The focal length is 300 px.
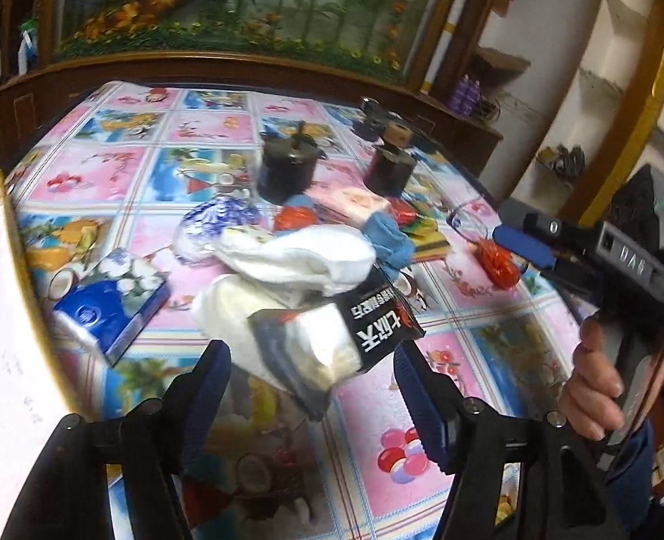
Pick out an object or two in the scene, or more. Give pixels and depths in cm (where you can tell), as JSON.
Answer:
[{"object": "yellow-rimmed white tray", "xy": [13, 238]}, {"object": "blue tissue pack", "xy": [112, 302], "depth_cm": 15.6}, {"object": "white sock", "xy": [309, 258], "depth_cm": 17.8}, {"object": "patterned tablecloth", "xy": [388, 426], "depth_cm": 18.6}, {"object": "black-labelled tissue pack", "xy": [339, 337], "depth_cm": 17.5}]

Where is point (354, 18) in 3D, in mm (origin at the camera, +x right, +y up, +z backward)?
(132, 1187, -1067)

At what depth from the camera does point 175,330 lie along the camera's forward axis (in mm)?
187

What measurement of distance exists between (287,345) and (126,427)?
113mm

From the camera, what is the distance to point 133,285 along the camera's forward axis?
0.559 feet

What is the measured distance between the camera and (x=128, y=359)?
6.29 inches

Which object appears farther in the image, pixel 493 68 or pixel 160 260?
pixel 493 68

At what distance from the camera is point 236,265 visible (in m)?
0.202

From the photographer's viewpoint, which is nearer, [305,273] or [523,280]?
[305,273]

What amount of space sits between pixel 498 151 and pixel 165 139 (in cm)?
181.0

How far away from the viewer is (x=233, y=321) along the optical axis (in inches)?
7.38

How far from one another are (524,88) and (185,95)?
5.777 feet

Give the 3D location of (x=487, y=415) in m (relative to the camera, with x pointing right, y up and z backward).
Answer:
(0.042, -0.039, -0.067)

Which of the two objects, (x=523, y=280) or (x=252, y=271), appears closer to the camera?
(x=252, y=271)

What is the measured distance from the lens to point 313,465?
0.155 metres

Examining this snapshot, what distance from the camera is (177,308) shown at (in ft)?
0.652

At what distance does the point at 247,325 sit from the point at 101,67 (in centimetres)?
139.6

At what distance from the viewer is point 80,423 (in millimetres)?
58
